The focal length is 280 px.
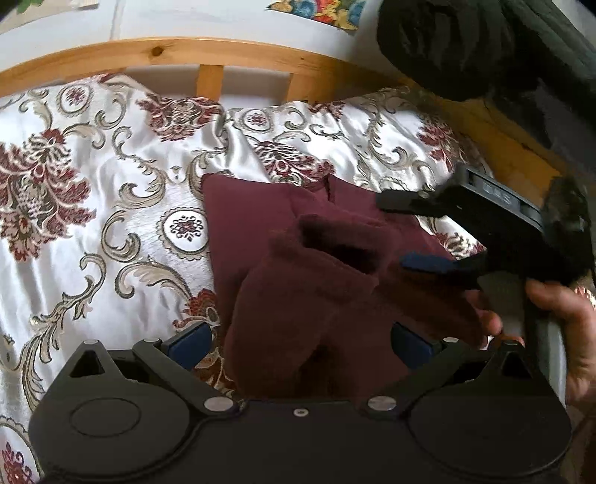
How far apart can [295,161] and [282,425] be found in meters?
0.362

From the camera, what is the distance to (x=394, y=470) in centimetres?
3.8

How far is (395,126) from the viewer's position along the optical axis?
46.7 centimetres

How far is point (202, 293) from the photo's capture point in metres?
0.239

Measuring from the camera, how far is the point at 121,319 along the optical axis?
0.630ft

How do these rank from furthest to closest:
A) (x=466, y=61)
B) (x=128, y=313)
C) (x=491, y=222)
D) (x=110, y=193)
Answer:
(x=466, y=61)
(x=110, y=193)
(x=128, y=313)
(x=491, y=222)

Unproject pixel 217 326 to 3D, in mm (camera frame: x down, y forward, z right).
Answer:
(58, 223, -70)

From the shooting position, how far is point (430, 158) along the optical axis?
439 mm

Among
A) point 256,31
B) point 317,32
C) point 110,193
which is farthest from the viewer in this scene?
point 317,32

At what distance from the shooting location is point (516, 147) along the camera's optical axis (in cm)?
43.1

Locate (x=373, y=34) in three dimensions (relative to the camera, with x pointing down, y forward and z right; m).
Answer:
(-0.572, 0.526, 0.185)

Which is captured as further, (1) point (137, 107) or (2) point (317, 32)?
(2) point (317, 32)

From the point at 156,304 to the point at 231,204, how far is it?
13.6 centimetres

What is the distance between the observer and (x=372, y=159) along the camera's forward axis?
0.437 m

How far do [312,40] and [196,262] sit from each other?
0.567 metres

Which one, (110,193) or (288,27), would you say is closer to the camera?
(110,193)

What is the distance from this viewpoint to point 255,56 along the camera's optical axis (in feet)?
1.382

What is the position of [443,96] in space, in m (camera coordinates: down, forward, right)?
(-0.308, 0.415, 0.271)

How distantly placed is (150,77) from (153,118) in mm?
106

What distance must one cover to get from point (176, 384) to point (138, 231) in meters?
0.237

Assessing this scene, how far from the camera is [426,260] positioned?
25.8 centimetres

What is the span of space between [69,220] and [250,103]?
426 millimetres

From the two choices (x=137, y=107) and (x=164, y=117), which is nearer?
(x=137, y=107)
